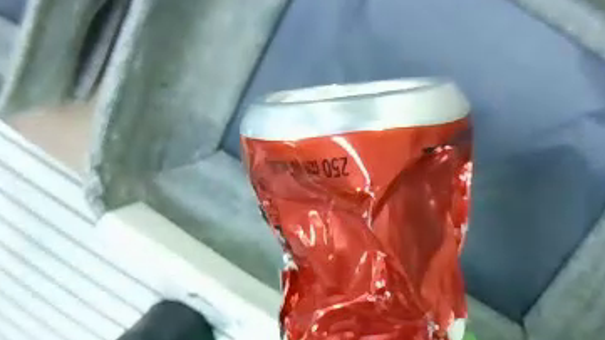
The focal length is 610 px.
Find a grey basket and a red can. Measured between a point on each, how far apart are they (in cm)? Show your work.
Grey basket: pixel (156, 101), depth ≈ 31.6 cm
Red can: pixel (367, 309), depth ≈ 12.8 cm
Offset in the image plane ≈ 13.9 cm
Depth offset = 31.6 - 12.8 = 18.8 cm
Distance = sqrt(offset in the image plane^2 + depth offset^2) = sqrt(13.9^2 + 18.8^2) = 23.4 cm
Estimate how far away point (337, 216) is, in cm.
12.7
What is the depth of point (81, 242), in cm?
56.9
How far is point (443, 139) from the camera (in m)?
0.13
